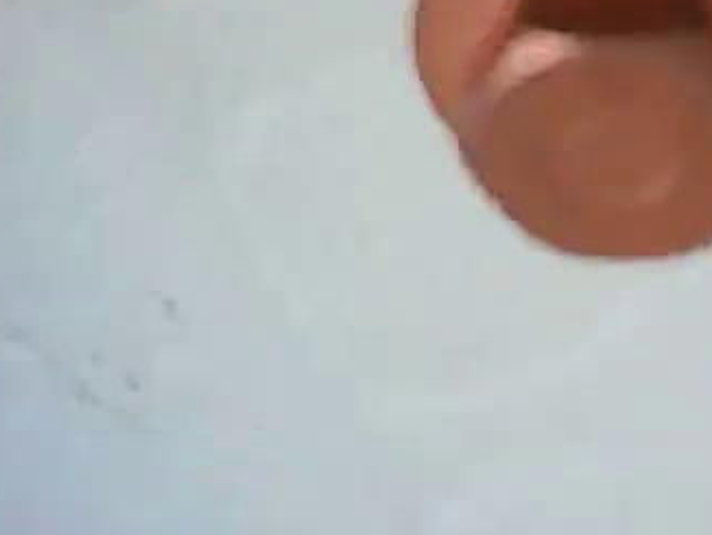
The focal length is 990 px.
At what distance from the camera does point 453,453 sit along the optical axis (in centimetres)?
25.3

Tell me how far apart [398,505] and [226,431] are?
46 mm

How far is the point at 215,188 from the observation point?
25.7 cm

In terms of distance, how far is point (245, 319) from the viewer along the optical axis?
249 mm

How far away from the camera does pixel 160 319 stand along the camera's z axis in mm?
243

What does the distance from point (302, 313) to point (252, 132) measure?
0.050 meters

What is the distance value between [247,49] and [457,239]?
7.6 cm

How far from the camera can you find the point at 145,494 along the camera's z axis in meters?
0.230

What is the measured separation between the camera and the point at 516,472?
0.256m

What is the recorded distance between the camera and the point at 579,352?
271 mm

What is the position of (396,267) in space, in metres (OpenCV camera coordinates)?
(0.011, 0.000, 0.265)

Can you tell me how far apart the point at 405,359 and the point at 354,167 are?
0.054m

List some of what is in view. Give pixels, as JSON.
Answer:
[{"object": "copper bolt", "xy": [623, 66]}]

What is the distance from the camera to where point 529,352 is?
267 mm

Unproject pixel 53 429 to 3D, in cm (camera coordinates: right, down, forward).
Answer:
(-6.9, 3.6, 22.9)
